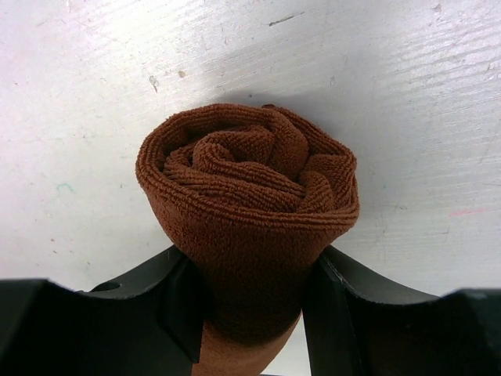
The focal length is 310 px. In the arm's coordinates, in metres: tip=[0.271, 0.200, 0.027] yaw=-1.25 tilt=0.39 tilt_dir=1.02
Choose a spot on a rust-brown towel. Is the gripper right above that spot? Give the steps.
Rust-brown towel: pixel (249, 188)
Going straight down, the gripper lands at: (253, 229)
Gap right in the image ~ 0.008 m
Gap up in the image ~ 0.046 m
Image right, in the arm's axes = (cos(yaw), sin(yaw)) = (cos(-1.25), sin(-1.25)) = (0.315, -0.949)
Image up, in the arm's axes = (-sin(yaw), cos(yaw)) = (0.949, 0.315)
Move = gap right * image right + gap up * image up = 0.008 * (0.315, -0.949) + 0.046 * (0.949, 0.315) = (0.046, 0.007) m
Target = tip + move = (0.271, 0.200) + (0.046, 0.007) = (0.317, 0.207) m
Distance to move = sqrt(0.046**2 + 0.007**2) = 0.047 m
Lined up (within 0.02 m)? 0.047 >= 0.02, so no
